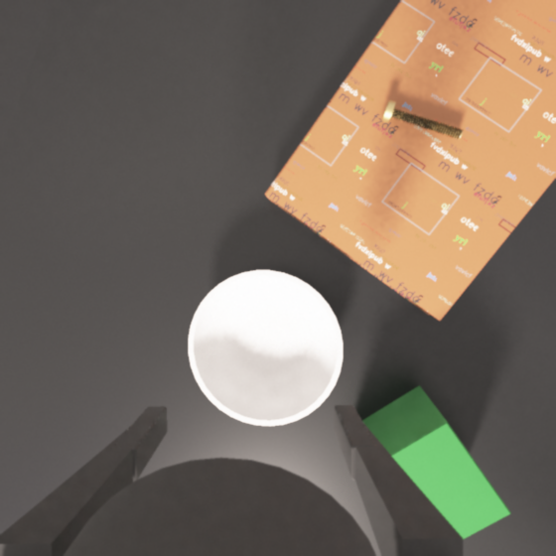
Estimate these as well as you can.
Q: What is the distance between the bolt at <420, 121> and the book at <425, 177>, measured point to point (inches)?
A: 1.2
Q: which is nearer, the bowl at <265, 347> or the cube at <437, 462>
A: cube
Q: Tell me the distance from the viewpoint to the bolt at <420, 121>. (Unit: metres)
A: 0.200
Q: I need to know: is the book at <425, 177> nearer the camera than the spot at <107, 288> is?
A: Yes.
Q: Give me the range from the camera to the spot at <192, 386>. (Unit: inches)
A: 10.1
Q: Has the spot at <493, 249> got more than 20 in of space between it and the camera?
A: No.
